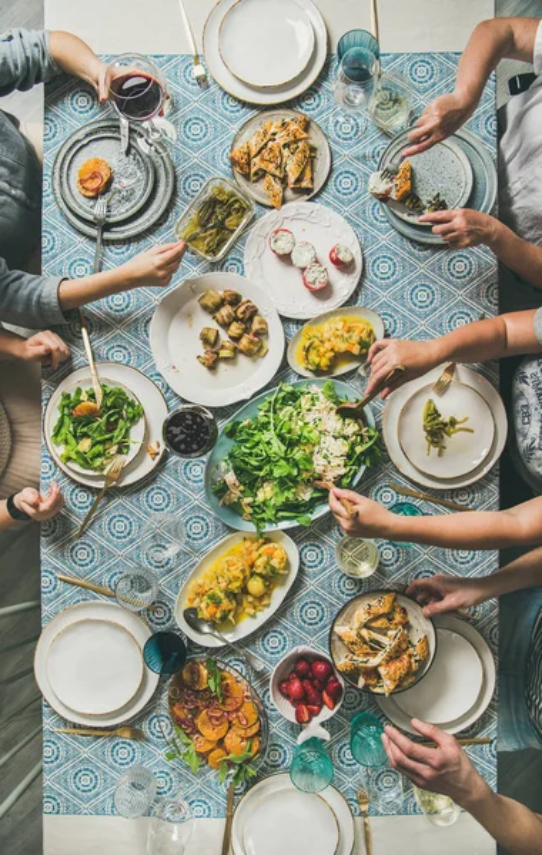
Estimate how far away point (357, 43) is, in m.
2.104
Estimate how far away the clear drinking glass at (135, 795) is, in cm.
211.1
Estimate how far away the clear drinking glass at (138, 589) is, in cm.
213.9
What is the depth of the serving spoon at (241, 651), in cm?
213.3
